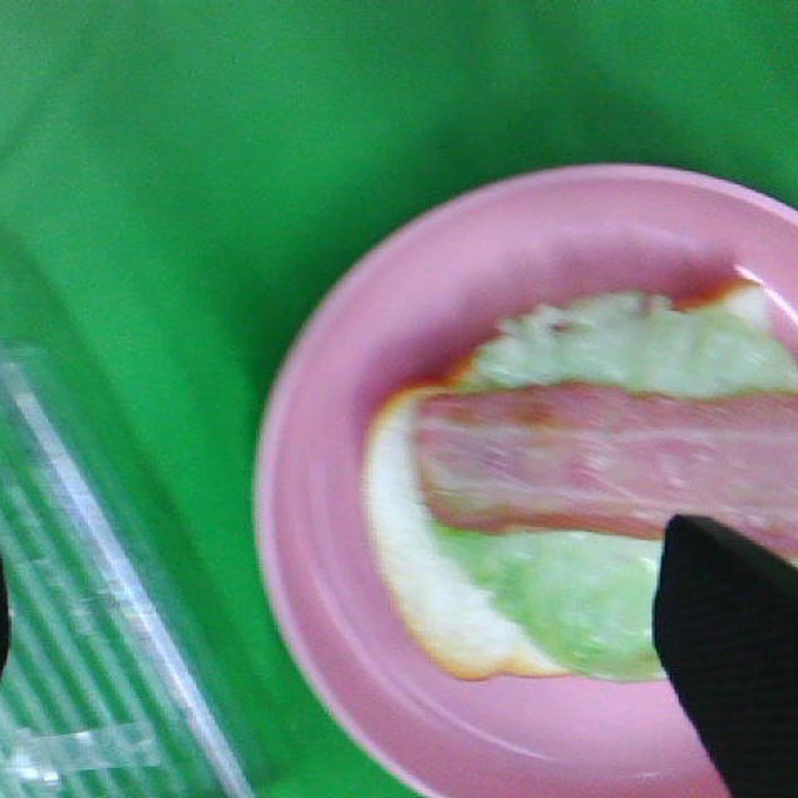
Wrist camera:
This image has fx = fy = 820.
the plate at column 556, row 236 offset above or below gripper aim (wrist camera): 2.1cm up
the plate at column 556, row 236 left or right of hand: right
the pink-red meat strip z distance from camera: 23.9cm
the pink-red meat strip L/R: right
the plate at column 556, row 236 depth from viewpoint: 24.4cm
